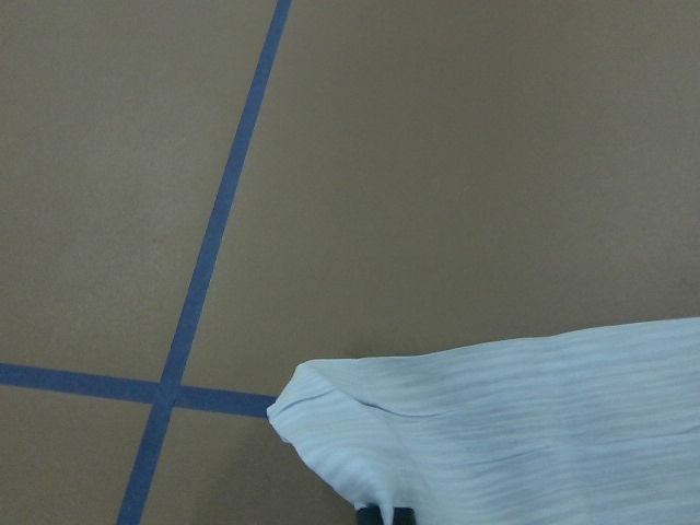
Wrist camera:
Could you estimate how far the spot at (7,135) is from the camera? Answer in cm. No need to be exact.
32 cm

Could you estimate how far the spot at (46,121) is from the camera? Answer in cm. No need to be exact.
32 cm

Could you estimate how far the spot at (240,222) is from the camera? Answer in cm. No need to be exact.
28 cm

